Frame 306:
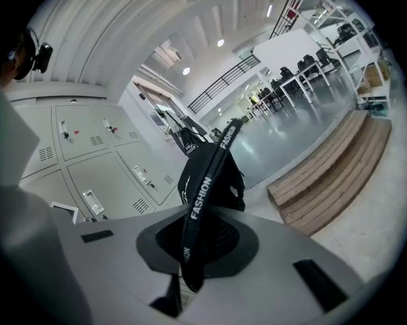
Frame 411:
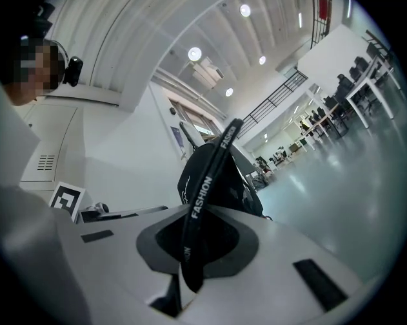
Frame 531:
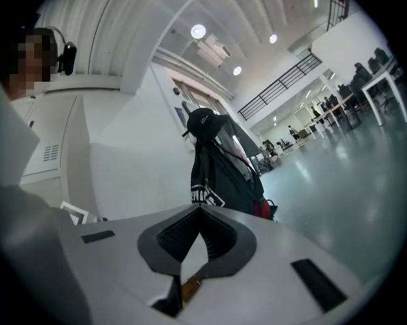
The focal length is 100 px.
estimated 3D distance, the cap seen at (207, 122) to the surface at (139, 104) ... 120 cm
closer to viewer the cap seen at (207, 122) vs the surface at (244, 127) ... the cap seen at (207, 122)
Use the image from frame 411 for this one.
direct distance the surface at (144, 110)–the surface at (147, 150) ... 88 cm
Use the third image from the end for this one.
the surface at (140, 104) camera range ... 174 cm
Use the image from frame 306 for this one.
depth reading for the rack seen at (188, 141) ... 114 cm
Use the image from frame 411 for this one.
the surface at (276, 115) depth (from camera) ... 429 cm
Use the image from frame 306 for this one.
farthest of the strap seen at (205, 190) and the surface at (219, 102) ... the surface at (219, 102)
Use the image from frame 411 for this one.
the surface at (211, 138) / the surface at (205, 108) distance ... 469 cm
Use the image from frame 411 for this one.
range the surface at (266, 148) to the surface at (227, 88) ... 471 cm
